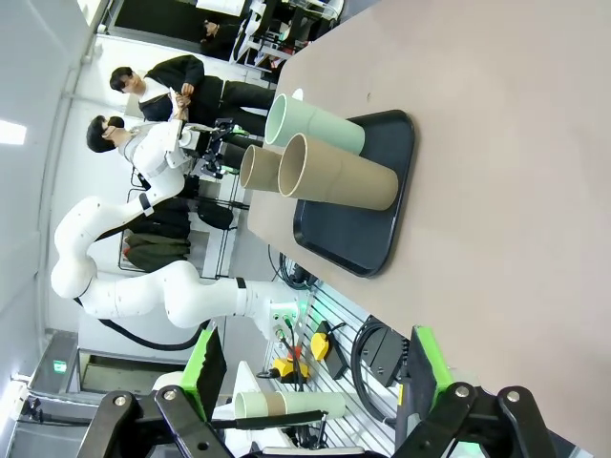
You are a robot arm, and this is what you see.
So how far away from us is point x=78, y=14 in this picture, in m? 2.53 m
What's the camera's distance to point x=150, y=235, in m? 3.86 m
I want to know how far point x=553, y=18 is from point x=141, y=27. I need it in m. 4.56 m
